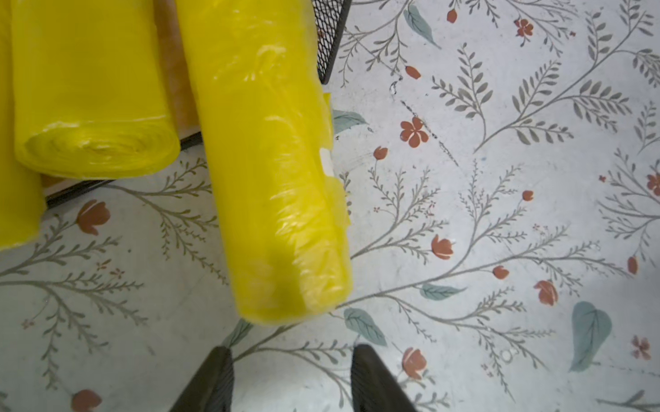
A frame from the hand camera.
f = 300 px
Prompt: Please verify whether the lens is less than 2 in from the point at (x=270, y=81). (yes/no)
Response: No

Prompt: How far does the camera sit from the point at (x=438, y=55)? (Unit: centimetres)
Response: 18.1 cm.

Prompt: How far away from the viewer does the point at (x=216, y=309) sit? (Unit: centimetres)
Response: That's 13.2 cm.

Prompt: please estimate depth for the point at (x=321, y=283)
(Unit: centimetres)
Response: 10.0 cm or so.

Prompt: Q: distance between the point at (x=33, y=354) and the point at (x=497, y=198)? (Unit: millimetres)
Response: ~225 mm

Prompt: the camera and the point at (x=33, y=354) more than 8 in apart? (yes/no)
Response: No

